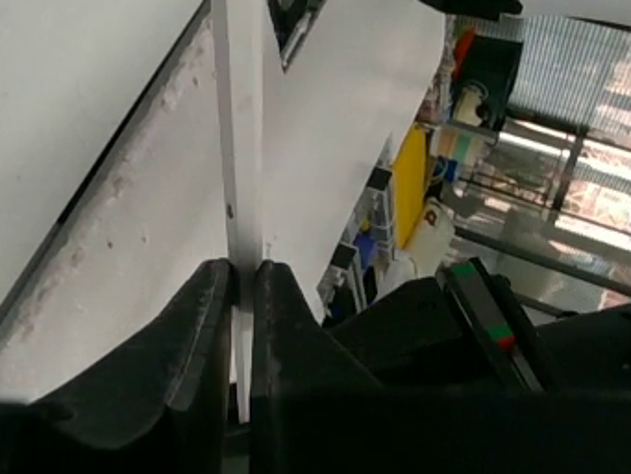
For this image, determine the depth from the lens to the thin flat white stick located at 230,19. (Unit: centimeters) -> approximately 9.9 cm
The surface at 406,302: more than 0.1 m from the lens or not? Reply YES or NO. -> YES
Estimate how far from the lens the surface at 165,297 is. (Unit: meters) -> approximately 0.502 m
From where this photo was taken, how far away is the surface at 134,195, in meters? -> approximately 0.411 m
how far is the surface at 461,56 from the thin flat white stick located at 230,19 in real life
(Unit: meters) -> approximately 3.623 m
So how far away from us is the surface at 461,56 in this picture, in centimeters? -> approximately 354.4 cm
